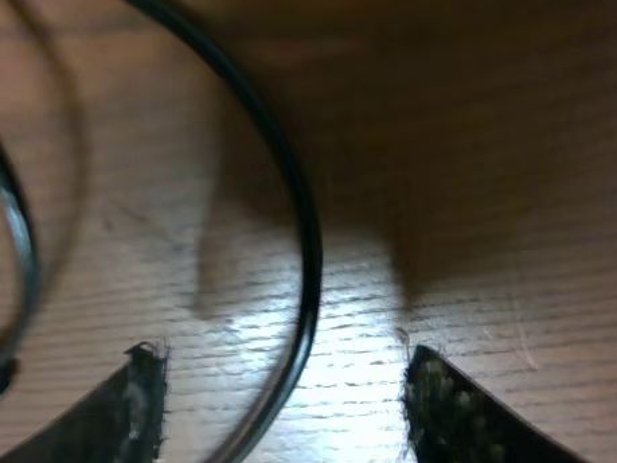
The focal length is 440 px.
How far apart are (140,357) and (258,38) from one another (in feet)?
0.299

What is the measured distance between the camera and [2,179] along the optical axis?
0.345 feet

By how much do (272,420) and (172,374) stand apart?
3.2cm

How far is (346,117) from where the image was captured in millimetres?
98

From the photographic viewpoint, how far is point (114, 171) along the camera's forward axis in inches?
4.17

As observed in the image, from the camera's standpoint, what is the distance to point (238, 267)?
4.38 inches

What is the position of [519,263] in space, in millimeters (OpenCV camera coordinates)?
(49, 7, 105)

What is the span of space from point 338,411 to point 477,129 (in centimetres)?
8.1

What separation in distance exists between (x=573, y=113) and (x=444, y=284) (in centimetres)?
4.6

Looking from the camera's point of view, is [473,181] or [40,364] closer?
[473,181]

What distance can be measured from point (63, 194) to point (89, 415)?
0.066m

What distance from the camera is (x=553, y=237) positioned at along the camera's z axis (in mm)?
103

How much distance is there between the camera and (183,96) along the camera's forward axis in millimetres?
99

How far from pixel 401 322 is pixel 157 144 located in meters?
0.075

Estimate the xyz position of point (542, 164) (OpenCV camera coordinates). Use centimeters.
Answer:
(5.0, -1.4, 9.8)

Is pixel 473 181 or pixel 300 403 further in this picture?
pixel 300 403

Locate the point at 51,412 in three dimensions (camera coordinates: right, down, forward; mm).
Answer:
(-82, 58, 132)

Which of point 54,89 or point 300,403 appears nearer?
point 54,89

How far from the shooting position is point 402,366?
0.116 meters

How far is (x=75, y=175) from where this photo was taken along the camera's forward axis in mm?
107

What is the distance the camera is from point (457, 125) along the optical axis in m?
0.097
